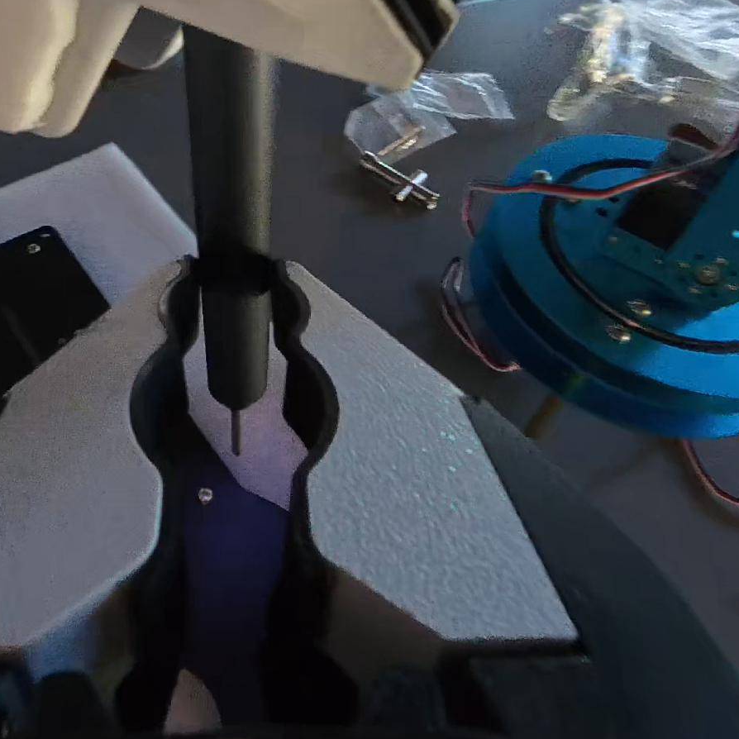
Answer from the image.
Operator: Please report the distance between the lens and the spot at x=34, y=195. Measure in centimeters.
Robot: 30
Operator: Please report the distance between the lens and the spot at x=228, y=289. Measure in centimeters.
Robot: 13
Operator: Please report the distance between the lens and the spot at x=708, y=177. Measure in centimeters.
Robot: 23
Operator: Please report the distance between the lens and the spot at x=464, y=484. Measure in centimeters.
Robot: 9
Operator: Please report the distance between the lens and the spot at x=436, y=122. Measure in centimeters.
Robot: 39
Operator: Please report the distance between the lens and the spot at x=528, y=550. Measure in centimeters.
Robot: 8
